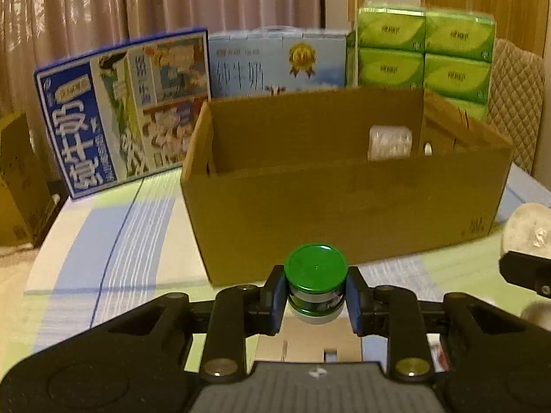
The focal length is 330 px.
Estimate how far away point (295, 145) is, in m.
0.47
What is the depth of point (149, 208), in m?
0.42
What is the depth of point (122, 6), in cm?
104.7
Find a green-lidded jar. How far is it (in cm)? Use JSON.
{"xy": [314, 270], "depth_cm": 14.0}
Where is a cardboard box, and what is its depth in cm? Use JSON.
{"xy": [277, 175], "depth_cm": 25.6}
